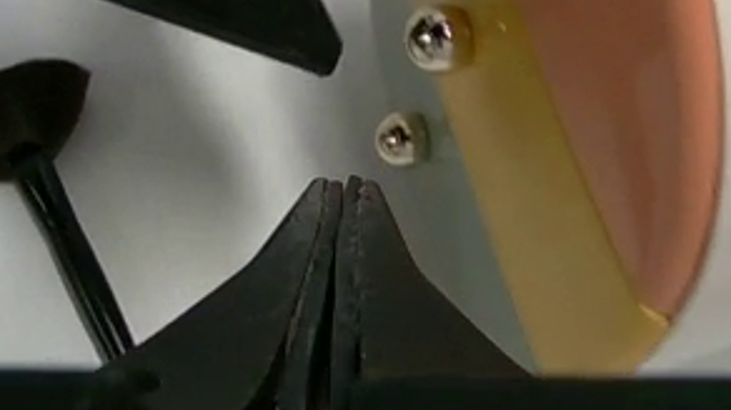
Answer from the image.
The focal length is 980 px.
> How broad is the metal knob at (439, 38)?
around 2.1cm
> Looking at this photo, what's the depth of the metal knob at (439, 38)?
around 31.2cm
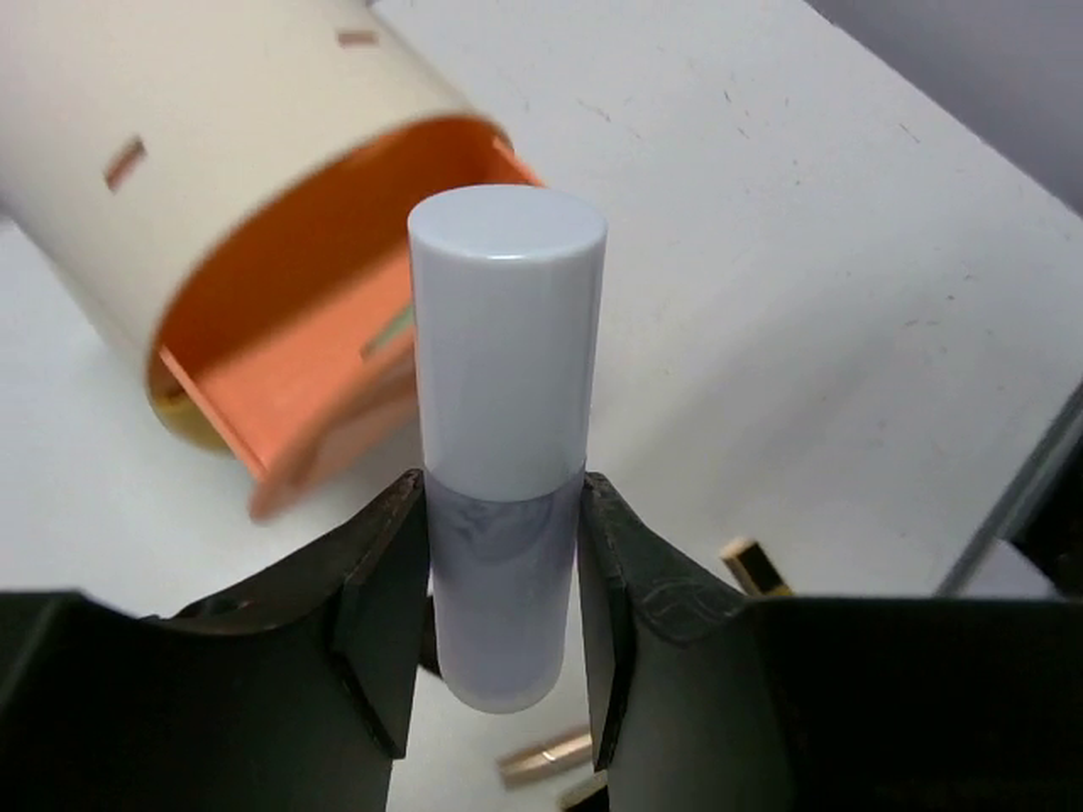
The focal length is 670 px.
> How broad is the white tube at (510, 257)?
around 2.8cm
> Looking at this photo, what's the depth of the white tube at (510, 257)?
around 8.8cm
